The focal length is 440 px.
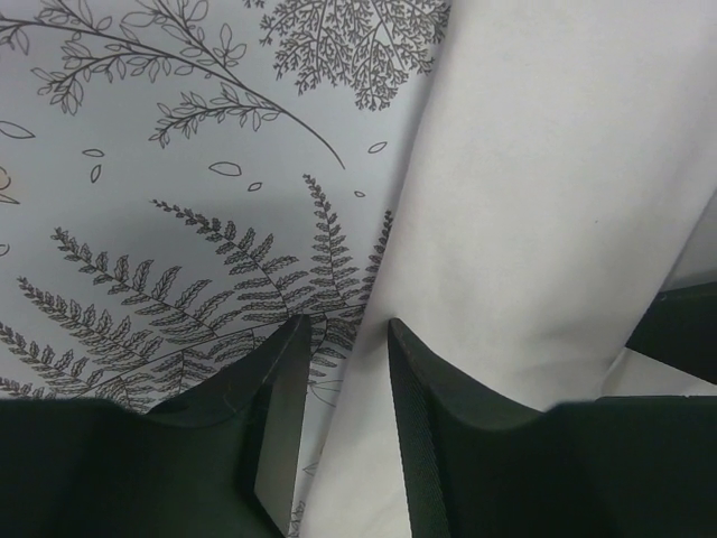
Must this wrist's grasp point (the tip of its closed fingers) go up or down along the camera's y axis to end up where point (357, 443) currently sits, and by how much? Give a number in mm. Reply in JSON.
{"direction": "down", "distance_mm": 50}

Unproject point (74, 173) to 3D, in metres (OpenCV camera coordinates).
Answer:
(-0.073, -0.027, 0.115)

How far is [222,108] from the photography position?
0.12 meters

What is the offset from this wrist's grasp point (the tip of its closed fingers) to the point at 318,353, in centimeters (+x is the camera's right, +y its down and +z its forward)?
(-1.0, 1.1, 0.9)

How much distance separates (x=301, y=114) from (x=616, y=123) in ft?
0.33

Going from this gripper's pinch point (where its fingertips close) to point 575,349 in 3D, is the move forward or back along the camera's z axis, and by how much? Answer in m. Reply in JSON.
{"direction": "forward", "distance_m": 0.025}

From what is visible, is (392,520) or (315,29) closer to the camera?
(315,29)

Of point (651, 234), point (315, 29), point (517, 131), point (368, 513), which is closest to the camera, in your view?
point (315, 29)

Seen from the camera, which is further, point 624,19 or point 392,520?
point 392,520

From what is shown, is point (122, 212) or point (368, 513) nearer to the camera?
point (122, 212)

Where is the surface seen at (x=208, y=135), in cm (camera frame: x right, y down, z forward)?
(-3.8, -3.7, 11.8)

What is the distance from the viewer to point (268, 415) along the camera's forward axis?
0.07 meters

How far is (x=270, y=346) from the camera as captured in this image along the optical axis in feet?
0.36

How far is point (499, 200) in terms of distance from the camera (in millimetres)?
138

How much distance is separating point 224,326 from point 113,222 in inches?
1.84

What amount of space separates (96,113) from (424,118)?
0.09 metres

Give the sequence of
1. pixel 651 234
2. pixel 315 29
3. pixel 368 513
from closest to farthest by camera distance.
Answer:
pixel 315 29, pixel 651 234, pixel 368 513

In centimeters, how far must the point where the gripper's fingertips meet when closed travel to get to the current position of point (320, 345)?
1.4

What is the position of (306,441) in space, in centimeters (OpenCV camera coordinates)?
(-1.8, 6.8, 17.8)

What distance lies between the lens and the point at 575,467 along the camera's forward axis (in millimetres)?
31

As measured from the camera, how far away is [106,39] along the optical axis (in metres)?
0.10

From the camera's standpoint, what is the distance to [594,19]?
4.79 inches

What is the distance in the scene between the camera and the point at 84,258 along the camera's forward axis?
12.6cm

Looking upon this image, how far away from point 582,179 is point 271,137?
100mm

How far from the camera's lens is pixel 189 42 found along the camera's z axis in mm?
107

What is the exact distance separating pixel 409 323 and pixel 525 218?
2.06 inches

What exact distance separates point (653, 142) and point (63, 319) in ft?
0.65
